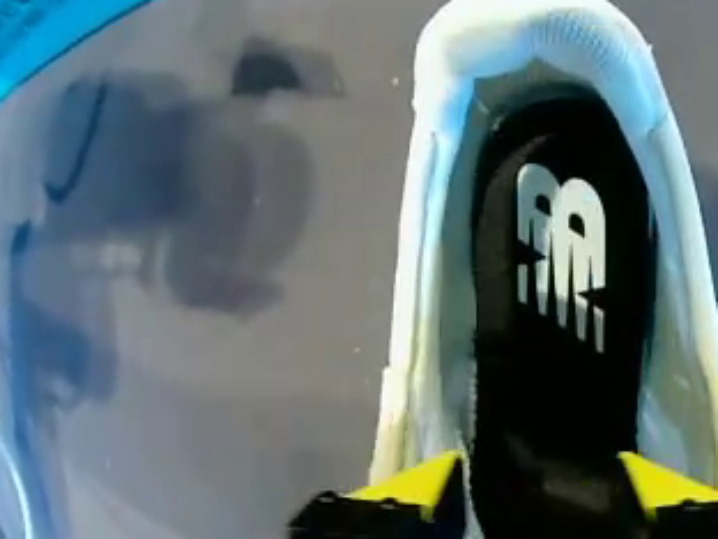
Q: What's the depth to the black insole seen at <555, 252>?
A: 139mm.
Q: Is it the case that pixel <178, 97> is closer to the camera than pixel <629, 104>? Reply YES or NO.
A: NO.
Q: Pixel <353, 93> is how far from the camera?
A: 208mm.
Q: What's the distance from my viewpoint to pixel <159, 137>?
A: 259mm.
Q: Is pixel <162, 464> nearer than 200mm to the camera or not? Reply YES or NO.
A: NO.
